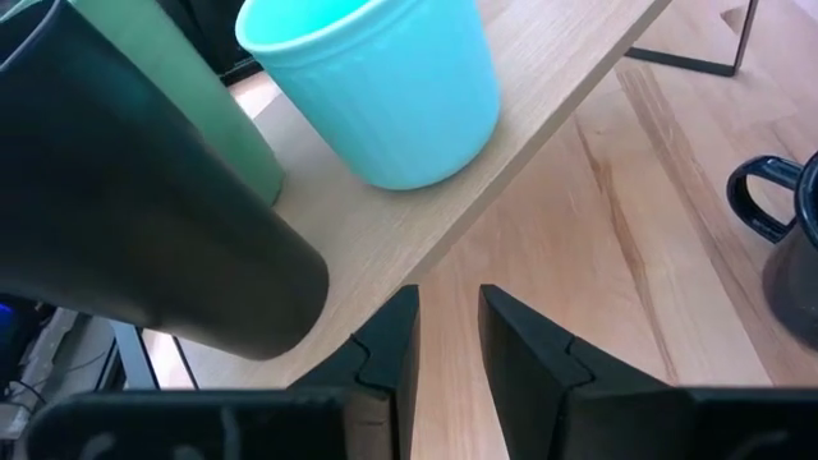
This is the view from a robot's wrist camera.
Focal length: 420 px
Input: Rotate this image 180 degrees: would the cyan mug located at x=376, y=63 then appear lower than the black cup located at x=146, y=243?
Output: yes
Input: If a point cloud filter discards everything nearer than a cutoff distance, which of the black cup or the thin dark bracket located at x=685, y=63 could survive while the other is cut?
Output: the thin dark bracket
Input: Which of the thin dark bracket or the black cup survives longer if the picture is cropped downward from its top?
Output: the black cup
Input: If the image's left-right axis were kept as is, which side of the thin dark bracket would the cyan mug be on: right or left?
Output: left
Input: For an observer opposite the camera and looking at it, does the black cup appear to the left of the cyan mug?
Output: no
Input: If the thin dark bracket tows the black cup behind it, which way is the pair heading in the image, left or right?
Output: right
